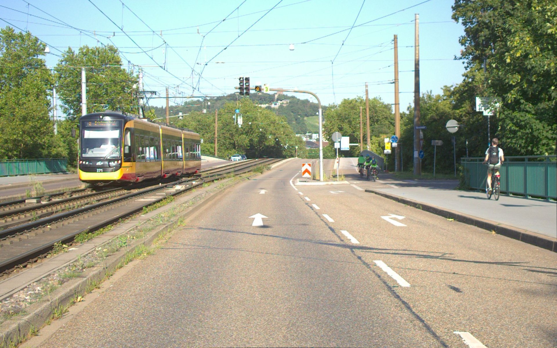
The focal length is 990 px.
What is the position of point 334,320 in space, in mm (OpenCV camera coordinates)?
(545, 1406, 9413)

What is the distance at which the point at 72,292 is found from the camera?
10.1 meters

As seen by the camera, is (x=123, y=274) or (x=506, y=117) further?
(x=506, y=117)

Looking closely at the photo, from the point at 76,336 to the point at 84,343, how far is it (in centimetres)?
37

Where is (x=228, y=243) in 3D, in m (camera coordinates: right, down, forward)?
(-0.86, 1.29, 17.66)

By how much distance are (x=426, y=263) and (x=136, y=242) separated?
466 cm

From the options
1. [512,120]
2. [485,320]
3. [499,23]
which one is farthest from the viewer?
[499,23]

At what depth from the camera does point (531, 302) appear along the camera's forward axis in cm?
1057

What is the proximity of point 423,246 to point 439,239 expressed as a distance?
146 centimetres

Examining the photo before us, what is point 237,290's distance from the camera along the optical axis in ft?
37.3

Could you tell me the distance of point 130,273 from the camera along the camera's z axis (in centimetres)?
1294

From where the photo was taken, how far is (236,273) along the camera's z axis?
1307 cm

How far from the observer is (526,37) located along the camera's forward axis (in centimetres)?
3342

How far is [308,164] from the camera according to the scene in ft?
185

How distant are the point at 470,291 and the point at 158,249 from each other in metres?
6.21

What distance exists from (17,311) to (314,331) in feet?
8.68

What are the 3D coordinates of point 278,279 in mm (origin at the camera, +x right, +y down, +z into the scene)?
(21, 1348, 12370)

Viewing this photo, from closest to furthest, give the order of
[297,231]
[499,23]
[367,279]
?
[367,279]
[297,231]
[499,23]

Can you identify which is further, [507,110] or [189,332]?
[507,110]

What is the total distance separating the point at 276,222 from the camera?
22.9 meters

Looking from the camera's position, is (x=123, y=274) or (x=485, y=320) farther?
(x=123, y=274)

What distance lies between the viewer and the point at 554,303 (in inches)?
412

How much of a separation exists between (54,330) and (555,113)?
1056 inches
